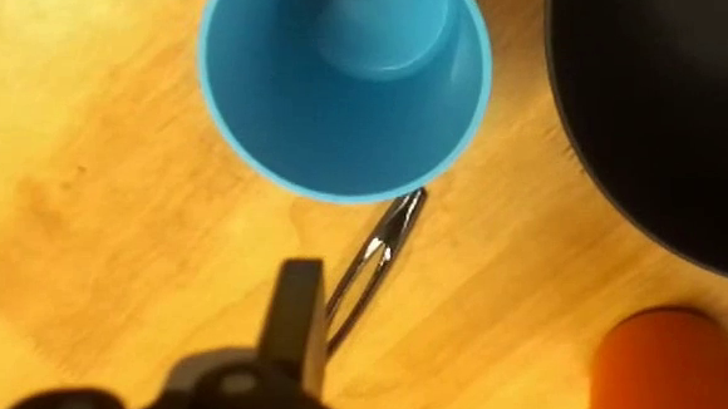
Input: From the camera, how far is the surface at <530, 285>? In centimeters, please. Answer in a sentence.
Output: From the viewpoint of this photo, the surface at <530, 285> is 35.4 cm away.
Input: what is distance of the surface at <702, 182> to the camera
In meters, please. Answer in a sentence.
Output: Along the camera's viewing axis, the surface at <702, 182> is 0.292 m out.
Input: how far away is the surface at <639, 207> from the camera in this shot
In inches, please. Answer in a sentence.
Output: The surface at <639, 207> is at a depth of 10.6 in.
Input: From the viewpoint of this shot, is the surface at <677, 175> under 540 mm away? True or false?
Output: true
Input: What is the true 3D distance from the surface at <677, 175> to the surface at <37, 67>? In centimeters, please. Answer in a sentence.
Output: The 3D distance between the surface at <677, 175> and the surface at <37, 67> comes to 23.0 cm.
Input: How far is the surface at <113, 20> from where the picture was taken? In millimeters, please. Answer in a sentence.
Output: The depth of the surface at <113, 20> is 331 mm.
